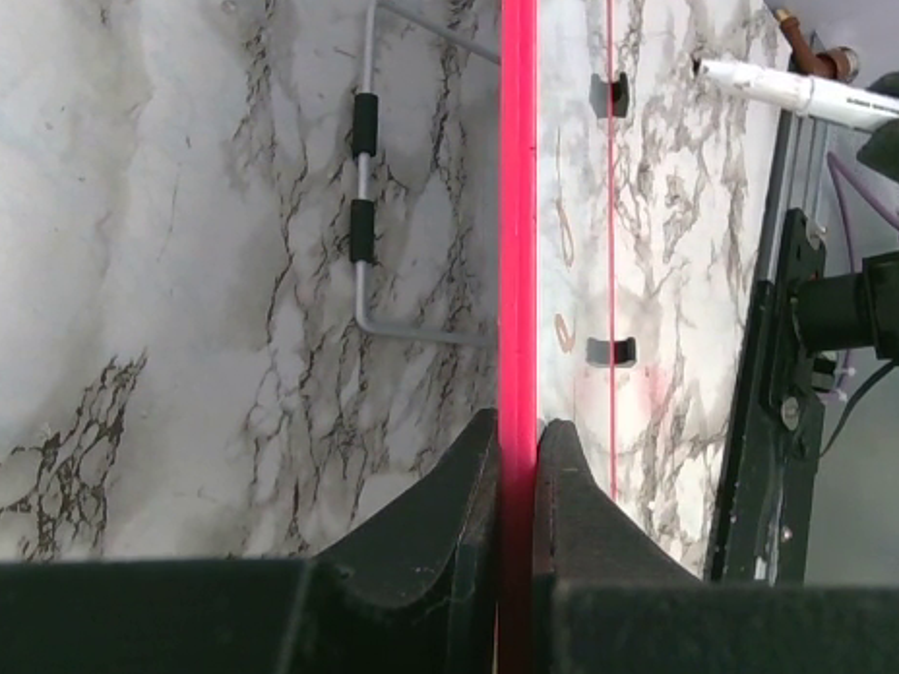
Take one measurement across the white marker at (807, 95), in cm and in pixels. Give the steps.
Actual span ≈ 5.3 cm
Edges: (696, 67), (895, 117)
Span in the image = √((895 - 696)² + (117 - 67)²) = 205 px
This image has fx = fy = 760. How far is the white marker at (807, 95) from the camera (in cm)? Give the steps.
Distance from the camera = focal length × actual span / span in the image = 760 × 5.3 / 205 = 19.6 cm
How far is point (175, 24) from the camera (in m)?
0.273
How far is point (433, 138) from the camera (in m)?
0.364
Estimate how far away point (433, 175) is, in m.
0.361
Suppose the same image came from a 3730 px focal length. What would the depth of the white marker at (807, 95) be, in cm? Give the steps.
Distance from the camera = focal length × actual span / span in the image = 3730 × 5.3 / 205 = 96.4 cm
